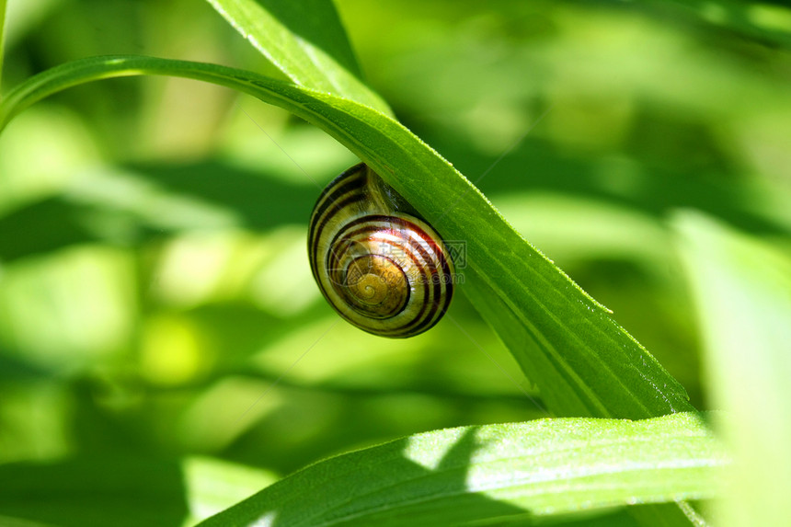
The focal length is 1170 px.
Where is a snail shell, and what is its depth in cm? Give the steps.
Position in the image: (378, 257)
Edge pixels: (330, 184), (424, 329)
Span in the image = √((424 − 330)² + (329 − 184)²) = 173 px
Real span ≈ 2.0 cm
Depth = focal length × real span / span in the image = 1170 × 2.0 / 173 = 13.5 cm
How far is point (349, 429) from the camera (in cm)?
17.9
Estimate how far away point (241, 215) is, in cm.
17.2
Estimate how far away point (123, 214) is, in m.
0.172
